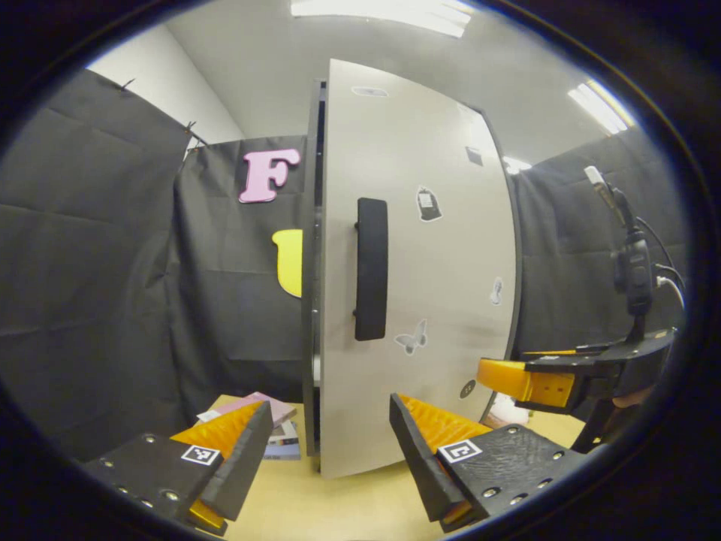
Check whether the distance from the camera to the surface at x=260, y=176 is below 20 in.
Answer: no
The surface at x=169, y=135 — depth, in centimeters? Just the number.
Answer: 47.0
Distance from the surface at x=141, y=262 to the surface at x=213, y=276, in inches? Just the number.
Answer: 8.1
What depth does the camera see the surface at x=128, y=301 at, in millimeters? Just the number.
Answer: 358
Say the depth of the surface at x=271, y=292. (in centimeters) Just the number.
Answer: 57.7
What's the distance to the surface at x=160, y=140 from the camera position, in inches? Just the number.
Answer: 17.1
